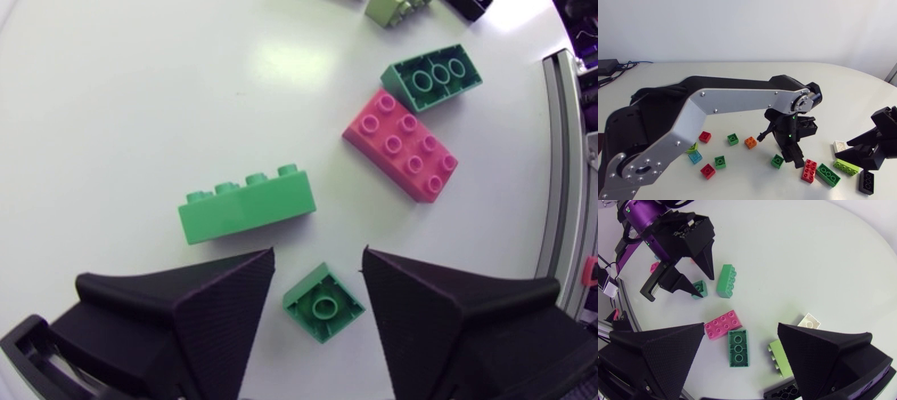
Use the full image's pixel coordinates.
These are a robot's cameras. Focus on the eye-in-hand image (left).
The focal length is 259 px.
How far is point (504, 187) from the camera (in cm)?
15.9
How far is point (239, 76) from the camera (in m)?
0.14
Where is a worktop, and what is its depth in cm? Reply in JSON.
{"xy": [529, 229], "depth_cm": 16.2}
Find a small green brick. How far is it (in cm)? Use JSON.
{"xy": [322, 303], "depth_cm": 13.0}
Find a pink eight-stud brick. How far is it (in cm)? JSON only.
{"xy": [402, 145], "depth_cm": 13.2}
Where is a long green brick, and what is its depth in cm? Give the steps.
Position in the image: (246, 206)
Edge pixels: (240, 185), (253, 229)
Span in pixels = sqrt((253 - 240)**2 + (229 - 185)**2) = 46 px
True span ~ 2.0 cm
Distance from the camera = focal length * true span / span in pixels = 259 * 2.0 / 46 = 11.3 cm
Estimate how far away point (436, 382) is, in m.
0.04
